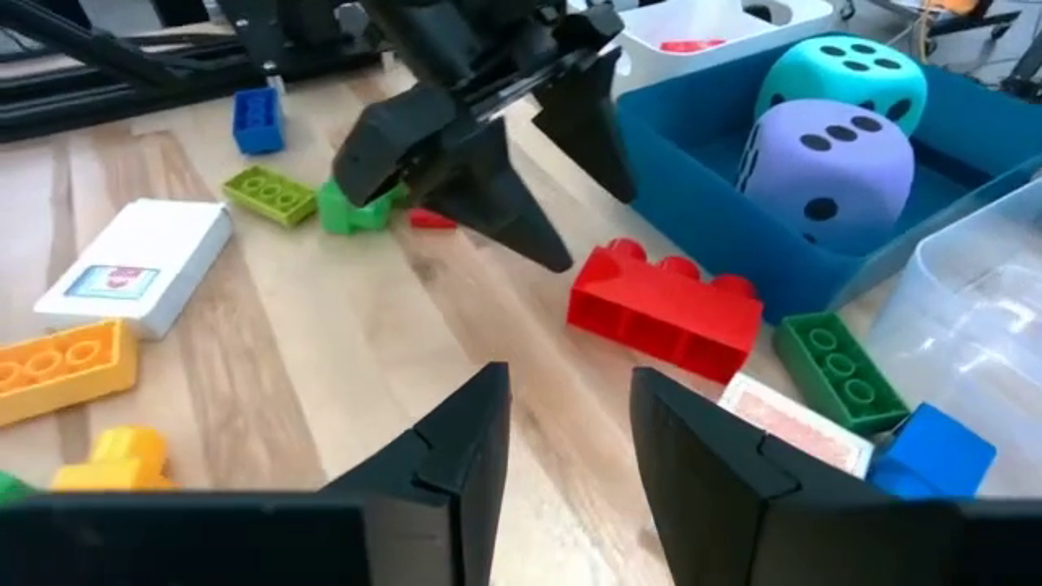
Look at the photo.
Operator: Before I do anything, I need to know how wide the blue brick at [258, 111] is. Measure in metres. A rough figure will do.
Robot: 0.04 m
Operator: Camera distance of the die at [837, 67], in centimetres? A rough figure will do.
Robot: 36 cm
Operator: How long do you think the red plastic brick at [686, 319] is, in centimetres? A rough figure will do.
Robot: 9 cm
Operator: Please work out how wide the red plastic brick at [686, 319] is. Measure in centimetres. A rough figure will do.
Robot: 6 cm
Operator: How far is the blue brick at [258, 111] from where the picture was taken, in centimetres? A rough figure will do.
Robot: 42 cm
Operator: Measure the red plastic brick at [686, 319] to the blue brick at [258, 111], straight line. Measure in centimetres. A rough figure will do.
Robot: 36 cm
